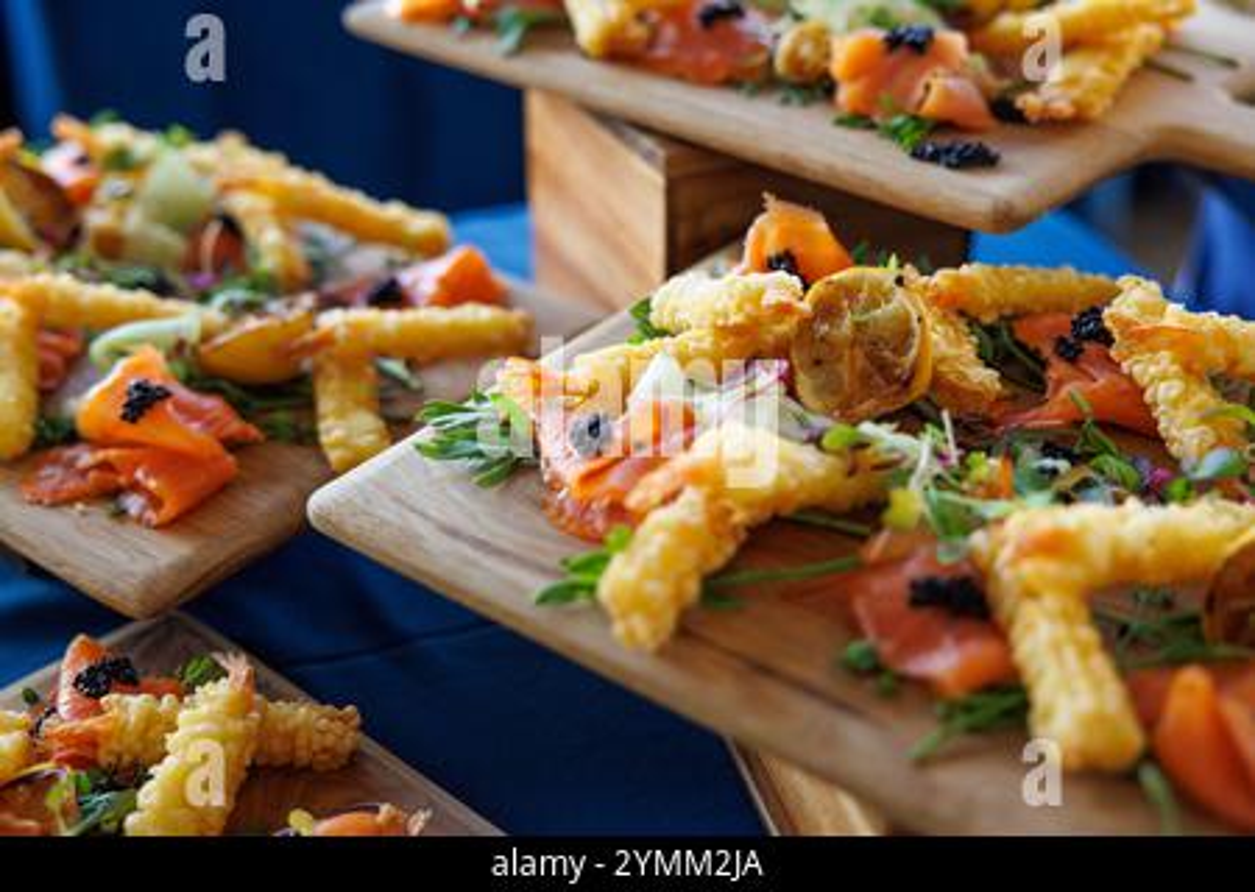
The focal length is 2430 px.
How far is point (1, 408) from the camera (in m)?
0.941
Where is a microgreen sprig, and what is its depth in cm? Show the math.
Location: (478, 436)
Endpoints: (419, 419), (531, 447)
Span in pixels = √((531 − 419)² + (447 − 419)²) = 115 px
True span ≈ 3.9 cm
Distance from the camera = focal length × true span ÷ span in pixels = 2430 × 3.9 ÷ 115 = 82.4 cm
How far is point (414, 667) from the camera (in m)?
0.954
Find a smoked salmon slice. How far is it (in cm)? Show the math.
Location: (916, 623)
Endpoints: (843, 572), (1010, 681)
Span in pixels = √((1010 − 843)² + (681 − 572)²) = 199 px
True span ≈ 6.1 cm
Distance from the camera = focal length × true span ÷ span in pixels = 2430 × 6.1 ÷ 199 = 74.5 cm
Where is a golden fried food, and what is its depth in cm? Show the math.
Location: (718, 519)
Endpoints: (603, 606), (818, 450)
Span in pixels = √((818 − 603)² + (606 − 450)²) = 266 px
True span ≈ 8.3 cm
Distance from the camera = focal length × true span ÷ span in pixels = 2430 × 8.3 ÷ 266 = 75.8 cm
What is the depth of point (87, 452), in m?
0.941
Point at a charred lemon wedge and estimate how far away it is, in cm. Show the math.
Location: (863, 347)
Endpoints: (843, 419), (882, 268)
Span in pixels = √((882 − 843)² + (419 − 268)²) = 156 px
True span ≈ 5.3 cm
Distance from the camera = focal length × true span ÷ span in pixels = 2430 × 5.3 ÷ 156 = 82.6 cm
